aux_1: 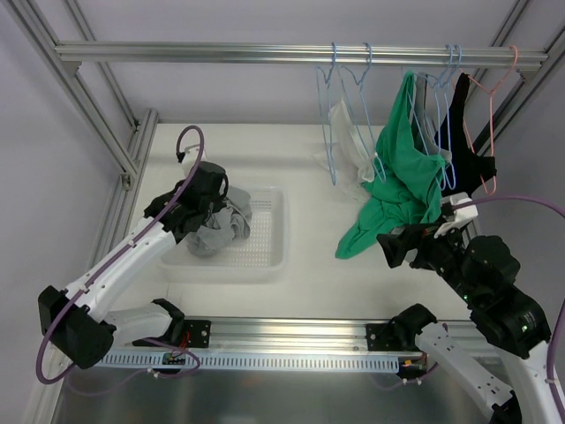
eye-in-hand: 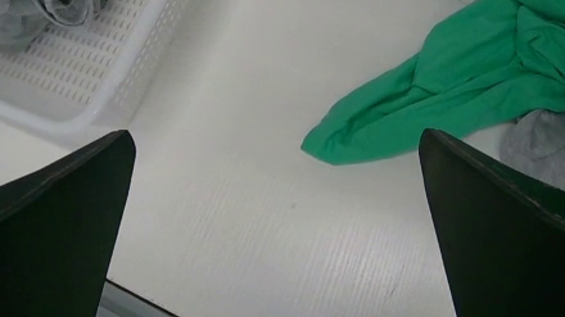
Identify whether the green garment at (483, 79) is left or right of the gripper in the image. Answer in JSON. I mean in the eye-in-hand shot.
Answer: {"result": "right"}
